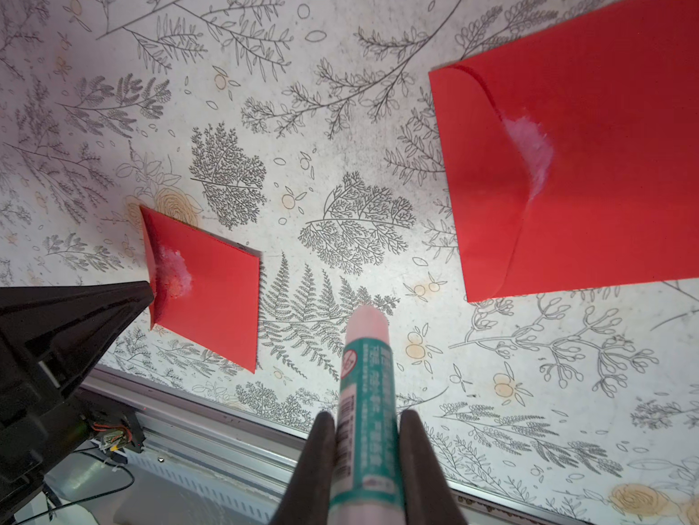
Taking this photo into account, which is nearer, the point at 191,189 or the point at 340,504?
the point at 340,504

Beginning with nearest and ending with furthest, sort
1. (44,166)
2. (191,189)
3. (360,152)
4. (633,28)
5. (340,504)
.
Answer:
1. (340,504)
2. (633,28)
3. (360,152)
4. (191,189)
5. (44,166)

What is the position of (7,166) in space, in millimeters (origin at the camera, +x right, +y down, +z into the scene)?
(-285, -75, 268)

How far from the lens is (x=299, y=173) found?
0.569ft

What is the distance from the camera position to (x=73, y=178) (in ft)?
0.811

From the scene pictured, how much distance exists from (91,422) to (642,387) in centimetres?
52.1

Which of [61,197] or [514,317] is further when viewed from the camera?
[61,197]

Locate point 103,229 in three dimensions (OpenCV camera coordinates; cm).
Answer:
(-19.8, -2.5, 25.5)

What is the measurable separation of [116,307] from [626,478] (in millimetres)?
340

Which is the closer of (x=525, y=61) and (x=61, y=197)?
(x=525, y=61)

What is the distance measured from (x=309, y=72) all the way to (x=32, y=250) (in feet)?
1.063

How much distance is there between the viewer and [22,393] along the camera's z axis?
17.6 centimetres

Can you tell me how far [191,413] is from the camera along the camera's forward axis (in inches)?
12.46

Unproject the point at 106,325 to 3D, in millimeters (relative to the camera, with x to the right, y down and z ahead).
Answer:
(-162, 39, 212)

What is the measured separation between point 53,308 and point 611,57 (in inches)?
11.87

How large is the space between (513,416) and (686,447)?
0.273ft

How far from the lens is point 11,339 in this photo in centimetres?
17.0

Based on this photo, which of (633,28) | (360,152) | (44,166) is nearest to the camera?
(633,28)

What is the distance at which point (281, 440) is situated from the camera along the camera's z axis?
0.918 ft

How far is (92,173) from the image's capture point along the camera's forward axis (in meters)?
0.238

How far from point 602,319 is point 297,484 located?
15.7 centimetres

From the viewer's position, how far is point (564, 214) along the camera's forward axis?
0.129 m

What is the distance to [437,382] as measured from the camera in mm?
193
